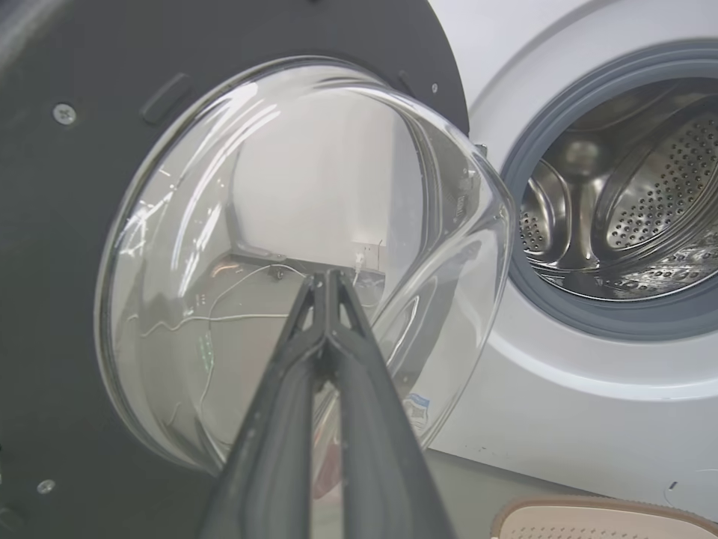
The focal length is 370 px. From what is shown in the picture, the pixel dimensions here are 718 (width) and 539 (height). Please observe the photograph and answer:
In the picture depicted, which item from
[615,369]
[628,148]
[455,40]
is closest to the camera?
[455,40]

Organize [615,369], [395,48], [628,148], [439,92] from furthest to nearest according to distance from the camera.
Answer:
[628,148] > [615,369] > [439,92] > [395,48]

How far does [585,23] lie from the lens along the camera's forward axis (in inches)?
14.30

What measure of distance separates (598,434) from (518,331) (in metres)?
0.20

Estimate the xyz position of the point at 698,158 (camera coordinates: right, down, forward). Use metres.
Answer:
(0.622, -0.204, 0.680)

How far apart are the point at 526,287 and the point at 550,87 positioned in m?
0.24

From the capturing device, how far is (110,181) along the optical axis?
0.14 meters

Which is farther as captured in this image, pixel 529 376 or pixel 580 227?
pixel 580 227

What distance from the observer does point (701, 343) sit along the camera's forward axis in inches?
18.36

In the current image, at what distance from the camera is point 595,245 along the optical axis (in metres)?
0.81

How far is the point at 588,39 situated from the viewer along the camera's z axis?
36.9cm

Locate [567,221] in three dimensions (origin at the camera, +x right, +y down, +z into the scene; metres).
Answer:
(0.444, -0.104, 0.805)

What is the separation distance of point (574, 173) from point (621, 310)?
373mm

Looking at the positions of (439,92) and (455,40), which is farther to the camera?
(455,40)

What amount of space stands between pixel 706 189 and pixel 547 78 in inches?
21.07

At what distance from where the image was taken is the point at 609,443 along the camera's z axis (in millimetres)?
550

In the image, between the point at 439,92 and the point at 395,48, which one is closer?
the point at 395,48

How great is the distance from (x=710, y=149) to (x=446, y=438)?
0.70m

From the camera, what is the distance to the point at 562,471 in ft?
1.98

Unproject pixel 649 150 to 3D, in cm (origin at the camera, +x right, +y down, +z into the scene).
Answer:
(55.0, -22.6, 70.5)

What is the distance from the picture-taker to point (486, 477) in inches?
25.45

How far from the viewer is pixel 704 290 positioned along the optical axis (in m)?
0.47

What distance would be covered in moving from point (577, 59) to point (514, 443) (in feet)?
1.79
